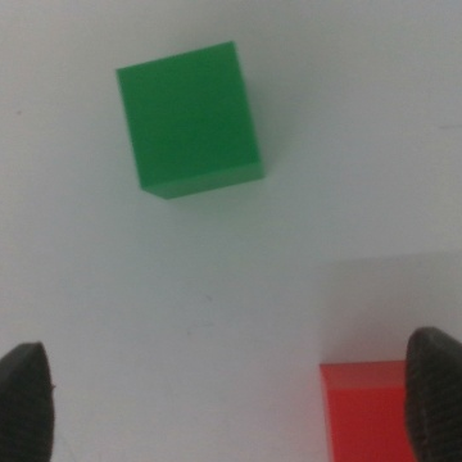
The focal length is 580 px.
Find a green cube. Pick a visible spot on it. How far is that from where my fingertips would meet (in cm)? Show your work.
Where the fingertips would meet: at (237, 382), depth ≈ 11.9 cm
Green cube: at (182, 90), depth ≈ 22.1 cm
Ahead = object depth - fingertip depth = 22.1 - 11.9 = 10.2 cm
Right of the fingertips ≈ -1.7 cm
Down from the fingertips ≈ -8.5 cm
Distance = √(ahead² + right² + down²) = √(10.2² + (-1.7)² + (-8.5)²) = 13.4 cm
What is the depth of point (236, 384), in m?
0.273
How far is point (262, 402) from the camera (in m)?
0.271
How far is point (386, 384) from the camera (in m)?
0.219
